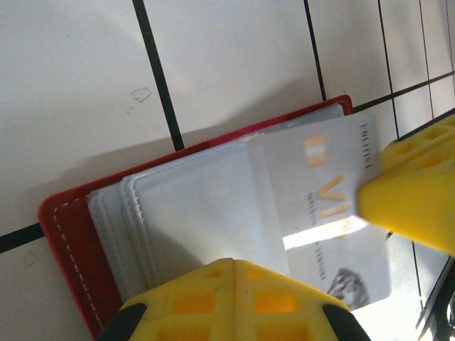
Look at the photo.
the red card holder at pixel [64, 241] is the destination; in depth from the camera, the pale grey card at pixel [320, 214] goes closer
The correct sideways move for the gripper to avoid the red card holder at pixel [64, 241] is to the right.
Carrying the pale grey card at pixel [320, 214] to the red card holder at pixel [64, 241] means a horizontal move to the left in the frame.
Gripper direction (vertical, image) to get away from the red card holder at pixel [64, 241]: down.
